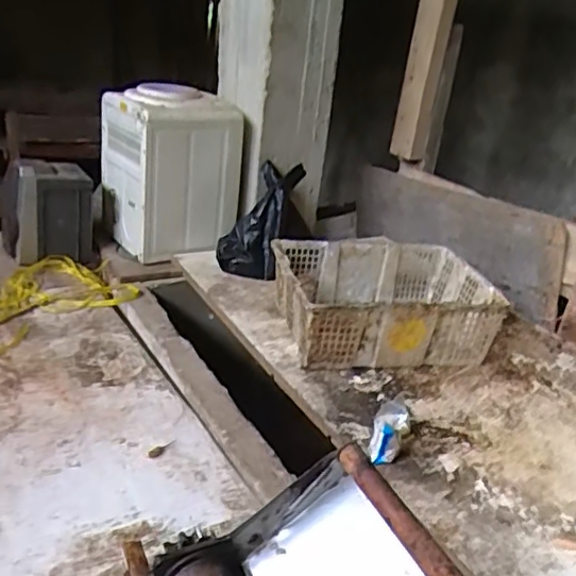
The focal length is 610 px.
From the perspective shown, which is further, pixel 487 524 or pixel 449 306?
pixel 449 306

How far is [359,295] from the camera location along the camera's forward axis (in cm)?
157.6

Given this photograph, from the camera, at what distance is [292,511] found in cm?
57.5

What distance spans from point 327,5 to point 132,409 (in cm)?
125.8

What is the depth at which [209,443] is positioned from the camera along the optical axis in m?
1.087

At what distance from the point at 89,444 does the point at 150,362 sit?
28.5 centimetres

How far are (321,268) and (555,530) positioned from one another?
31.06 inches

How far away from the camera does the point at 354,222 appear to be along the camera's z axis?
2.239m

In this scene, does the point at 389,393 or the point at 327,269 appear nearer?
the point at 389,393

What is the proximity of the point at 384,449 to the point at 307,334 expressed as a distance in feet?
0.994

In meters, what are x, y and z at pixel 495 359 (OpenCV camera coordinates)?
(0.477, 0.165, 1.400)

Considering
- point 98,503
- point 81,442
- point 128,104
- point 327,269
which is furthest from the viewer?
point 128,104

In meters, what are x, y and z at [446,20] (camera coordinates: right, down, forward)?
(0.479, -0.805, 1.838)

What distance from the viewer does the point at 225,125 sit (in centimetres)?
168.4

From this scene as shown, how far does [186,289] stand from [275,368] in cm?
49.0

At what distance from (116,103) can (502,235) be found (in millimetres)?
1142

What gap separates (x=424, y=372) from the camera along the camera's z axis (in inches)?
52.37

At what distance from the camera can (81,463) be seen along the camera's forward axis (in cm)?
100.1

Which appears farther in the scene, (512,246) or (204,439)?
(512,246)

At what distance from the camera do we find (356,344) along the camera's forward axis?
1274 millimetres

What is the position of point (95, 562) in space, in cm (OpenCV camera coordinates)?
(-26.1, 37.2, 82.6)

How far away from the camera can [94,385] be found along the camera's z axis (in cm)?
119.7

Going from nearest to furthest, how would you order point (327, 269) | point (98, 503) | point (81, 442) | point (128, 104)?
point (98, 503)
point (81, 442)
point (327, 269)
point (128, 104)
